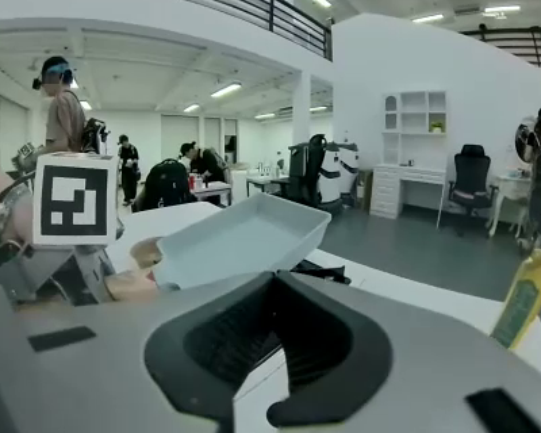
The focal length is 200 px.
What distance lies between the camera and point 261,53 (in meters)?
2.409

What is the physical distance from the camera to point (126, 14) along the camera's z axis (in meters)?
1.334

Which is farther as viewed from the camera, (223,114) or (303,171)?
(223,114)

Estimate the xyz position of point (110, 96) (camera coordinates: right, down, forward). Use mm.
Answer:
(-4352, -2937, 4029)

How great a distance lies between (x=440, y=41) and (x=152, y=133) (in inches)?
293.35

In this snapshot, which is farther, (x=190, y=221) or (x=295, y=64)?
(x=295, y=64)

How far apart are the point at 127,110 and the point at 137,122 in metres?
0.476

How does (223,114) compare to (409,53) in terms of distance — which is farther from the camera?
(223,114)

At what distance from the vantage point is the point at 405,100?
2403 mm

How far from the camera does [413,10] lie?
3.474 metres

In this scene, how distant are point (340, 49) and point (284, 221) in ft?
13.945

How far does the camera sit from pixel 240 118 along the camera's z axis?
19.147ft

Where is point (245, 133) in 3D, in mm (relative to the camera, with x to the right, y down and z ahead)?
(-819, -2607, 6058)

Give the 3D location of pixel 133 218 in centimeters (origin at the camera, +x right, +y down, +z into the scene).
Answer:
(-55.8, 2.7, 76.1)

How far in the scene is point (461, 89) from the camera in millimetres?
1826

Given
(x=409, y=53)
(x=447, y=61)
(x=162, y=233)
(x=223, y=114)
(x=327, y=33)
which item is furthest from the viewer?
(x=223, y=114)

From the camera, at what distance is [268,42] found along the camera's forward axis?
7.830 feet

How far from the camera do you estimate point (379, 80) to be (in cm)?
263.1

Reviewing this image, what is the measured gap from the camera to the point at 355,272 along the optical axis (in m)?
0.448

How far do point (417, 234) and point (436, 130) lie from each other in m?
1.532

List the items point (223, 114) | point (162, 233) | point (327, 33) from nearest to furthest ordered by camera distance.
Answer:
point (162, 233) < point (327, 33) < point (223, 114)

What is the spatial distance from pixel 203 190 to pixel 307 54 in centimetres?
291.9

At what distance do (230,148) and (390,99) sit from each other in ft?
15.635
